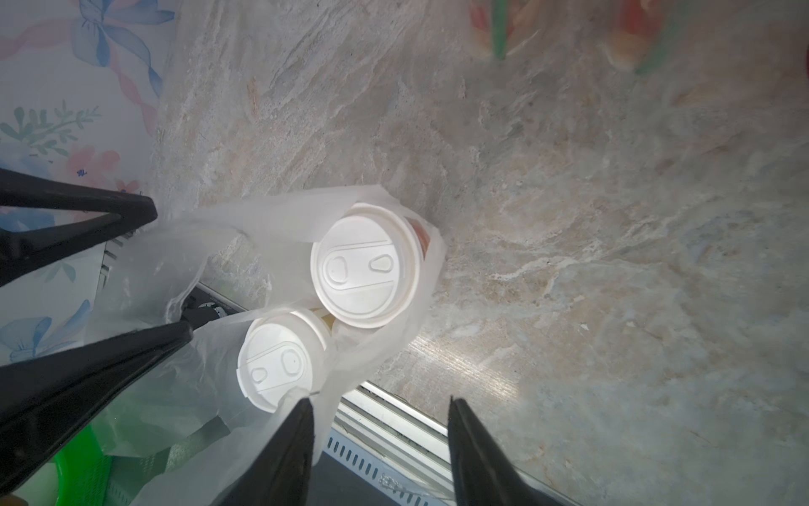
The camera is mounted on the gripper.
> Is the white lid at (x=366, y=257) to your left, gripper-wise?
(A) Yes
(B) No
A
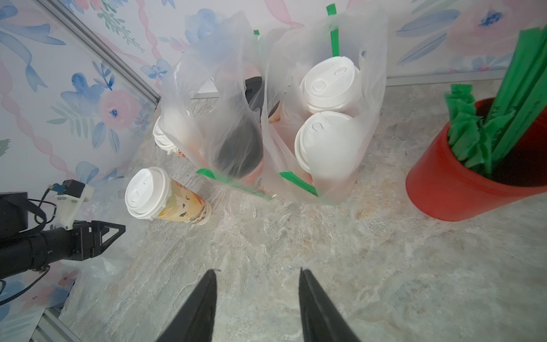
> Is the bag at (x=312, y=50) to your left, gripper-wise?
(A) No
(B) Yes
A
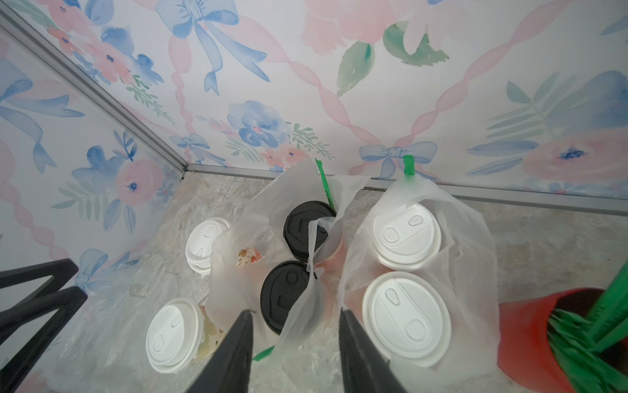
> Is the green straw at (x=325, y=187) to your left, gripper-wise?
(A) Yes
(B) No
B
